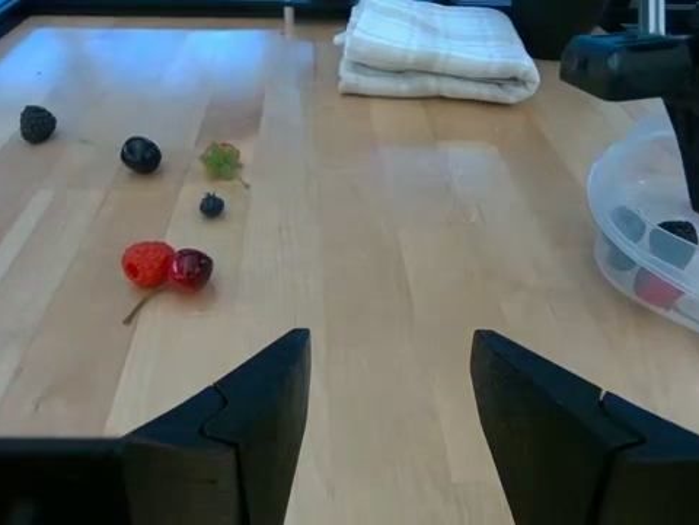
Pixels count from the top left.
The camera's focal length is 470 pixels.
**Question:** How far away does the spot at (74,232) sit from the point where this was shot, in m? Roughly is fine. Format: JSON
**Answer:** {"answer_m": 0.28}

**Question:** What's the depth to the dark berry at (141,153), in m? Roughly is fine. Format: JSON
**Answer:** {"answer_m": 0.31}

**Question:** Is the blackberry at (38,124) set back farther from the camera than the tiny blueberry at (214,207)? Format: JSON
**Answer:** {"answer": true}

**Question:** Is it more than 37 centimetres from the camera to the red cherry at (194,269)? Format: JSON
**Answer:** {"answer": false}

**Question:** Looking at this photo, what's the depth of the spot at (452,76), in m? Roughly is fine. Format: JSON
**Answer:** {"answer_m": 0.41}

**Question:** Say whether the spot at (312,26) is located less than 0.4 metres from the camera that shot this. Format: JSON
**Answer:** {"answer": false}

